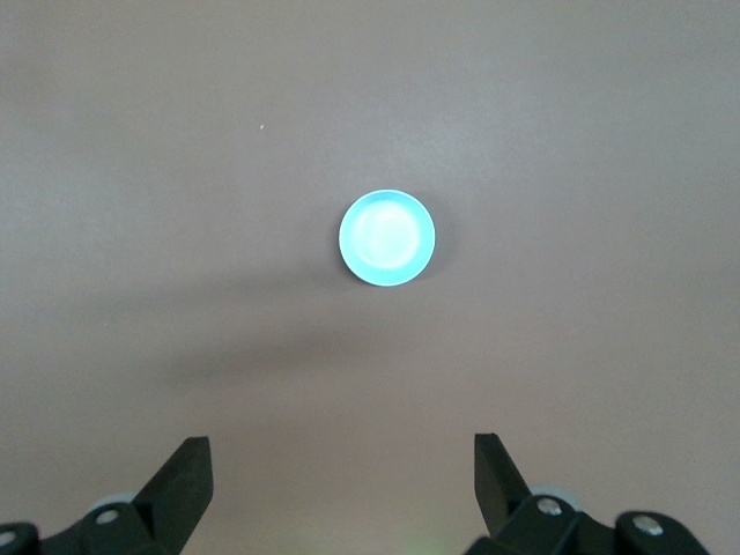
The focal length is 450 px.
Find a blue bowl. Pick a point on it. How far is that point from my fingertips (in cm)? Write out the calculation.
Where the fingertips would meet: at (343, 442), depth ≈ 16.4 cm
Blue bowl: at (386, 230), depth ≈ 59.0 cm
Ahead = object depth − fingertip depth = 59.0 − 16.4 = 42.6 cm
Right of the fingertips ≈ 2.9 cm
Down from the fingertips ≈ -12.4 cm
Total distance = √(ahead² + right² + down²) = √(42.6² + 2.9² + (-12.4)²) = 44.5 cm
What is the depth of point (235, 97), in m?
0.570
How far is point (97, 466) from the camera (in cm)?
64.6
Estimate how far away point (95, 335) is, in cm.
61.6
